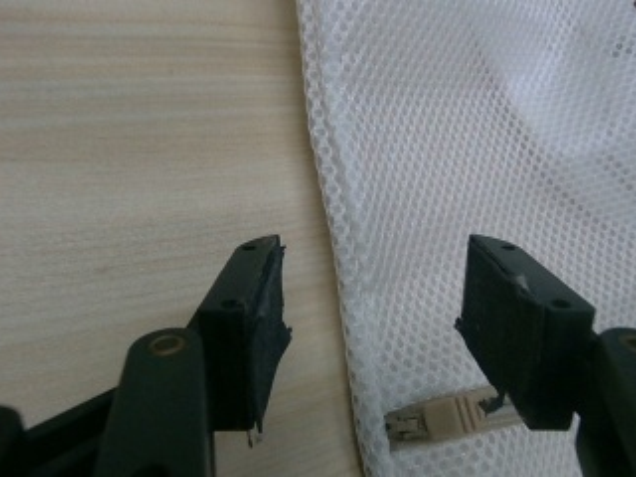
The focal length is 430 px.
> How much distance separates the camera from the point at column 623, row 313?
About 6.8 inches
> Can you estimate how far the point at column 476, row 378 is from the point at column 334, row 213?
About 2.7 inches
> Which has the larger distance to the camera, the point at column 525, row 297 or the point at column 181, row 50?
The point at column 181, row 50
